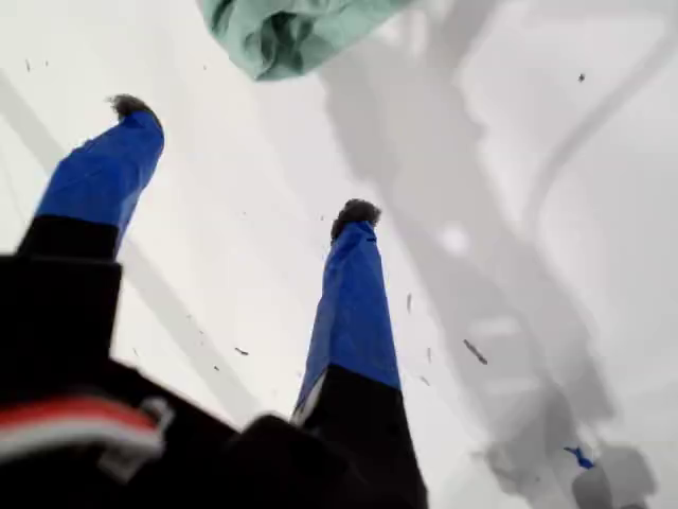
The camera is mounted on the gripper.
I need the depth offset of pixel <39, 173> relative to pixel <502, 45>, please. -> 15.7 cm
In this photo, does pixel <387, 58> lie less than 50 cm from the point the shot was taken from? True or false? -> True
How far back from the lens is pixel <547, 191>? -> 22.5 cm
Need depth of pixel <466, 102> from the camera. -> 22.4 cm
